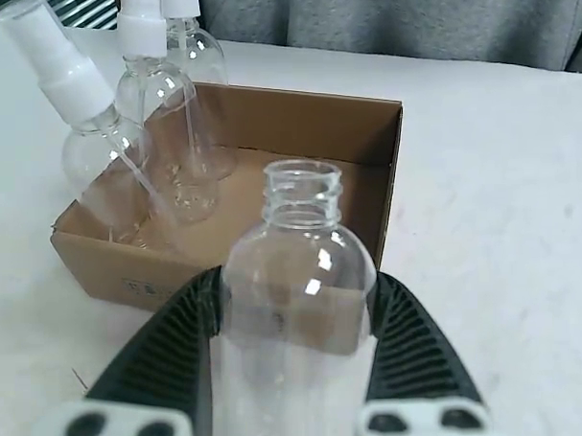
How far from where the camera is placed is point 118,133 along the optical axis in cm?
17.7

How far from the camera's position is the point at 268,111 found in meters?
0.292

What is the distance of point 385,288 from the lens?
0.398 ft

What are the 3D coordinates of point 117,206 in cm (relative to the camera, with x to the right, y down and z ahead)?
(-7.9, -0.5, 19.9)

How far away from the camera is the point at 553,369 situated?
202 millimetres

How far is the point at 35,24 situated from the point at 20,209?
7.56 inches

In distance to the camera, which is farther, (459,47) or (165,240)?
(459,47)

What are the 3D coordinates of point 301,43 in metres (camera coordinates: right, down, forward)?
(0.011, -0.173, 0.432)

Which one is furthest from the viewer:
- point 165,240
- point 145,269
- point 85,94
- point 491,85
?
point 491,85

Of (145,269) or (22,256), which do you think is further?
(22,256)

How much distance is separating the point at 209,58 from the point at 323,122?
80 mm

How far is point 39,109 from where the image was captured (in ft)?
1.272

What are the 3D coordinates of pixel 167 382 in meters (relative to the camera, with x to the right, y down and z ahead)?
(-0.025, 0.033, 0.087)

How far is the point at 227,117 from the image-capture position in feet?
0.991

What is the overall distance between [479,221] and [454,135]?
9.3cm

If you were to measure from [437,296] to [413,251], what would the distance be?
0.109 ft

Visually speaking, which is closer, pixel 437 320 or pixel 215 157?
pixel 437 320

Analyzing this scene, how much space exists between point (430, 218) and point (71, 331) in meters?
0.219

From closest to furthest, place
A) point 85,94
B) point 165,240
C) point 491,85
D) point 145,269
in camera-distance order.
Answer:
point 85,94
point 145,269
point 165,240
point 491,85

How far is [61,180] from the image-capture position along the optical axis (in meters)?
0.319

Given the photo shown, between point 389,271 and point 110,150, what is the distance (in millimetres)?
159

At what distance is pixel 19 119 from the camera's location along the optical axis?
378mm

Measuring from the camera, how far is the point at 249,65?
1.410 feet
